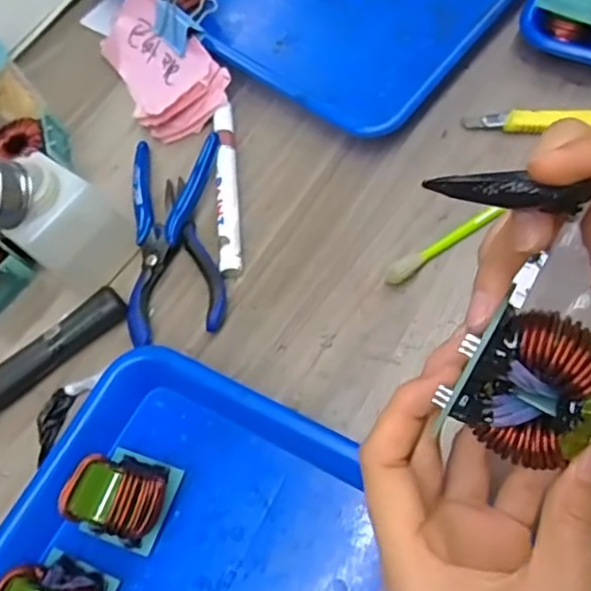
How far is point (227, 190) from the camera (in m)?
0.432
